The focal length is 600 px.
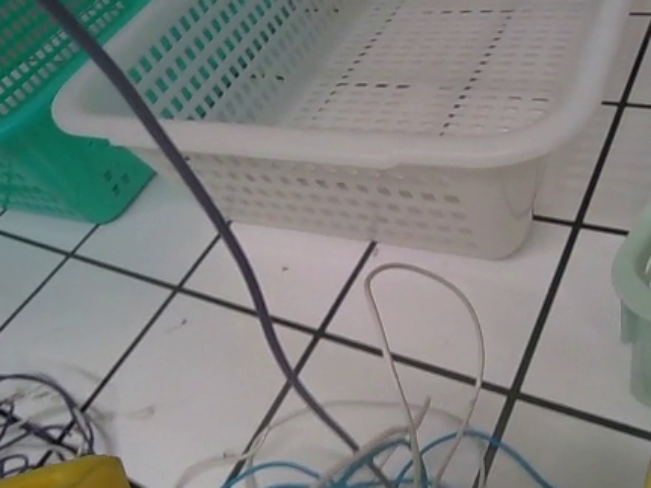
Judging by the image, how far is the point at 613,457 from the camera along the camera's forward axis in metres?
0.215

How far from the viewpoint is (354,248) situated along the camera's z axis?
0.330m

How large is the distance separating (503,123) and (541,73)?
54 millimetres

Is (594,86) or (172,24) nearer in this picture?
(594,86)

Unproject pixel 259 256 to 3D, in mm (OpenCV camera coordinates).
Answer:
(-38, 7, 348)

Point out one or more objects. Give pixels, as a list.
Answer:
- taut dark cable (215, 221)

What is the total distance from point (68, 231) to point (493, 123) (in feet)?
0.955

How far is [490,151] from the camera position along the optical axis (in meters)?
0.192

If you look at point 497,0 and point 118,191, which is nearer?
point 118,191

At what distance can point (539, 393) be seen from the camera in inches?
9.47

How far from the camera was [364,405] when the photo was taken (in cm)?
26.3

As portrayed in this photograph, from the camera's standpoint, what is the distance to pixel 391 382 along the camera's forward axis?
266 millimetres

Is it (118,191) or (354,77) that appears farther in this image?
(354,77)

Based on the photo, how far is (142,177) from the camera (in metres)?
0.420

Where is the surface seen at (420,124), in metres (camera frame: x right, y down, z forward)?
(0.060, -0.075, 0.376)

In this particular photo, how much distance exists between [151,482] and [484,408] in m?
0.152

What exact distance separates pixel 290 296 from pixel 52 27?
41.9 cm

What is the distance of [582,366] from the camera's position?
24.2 cm
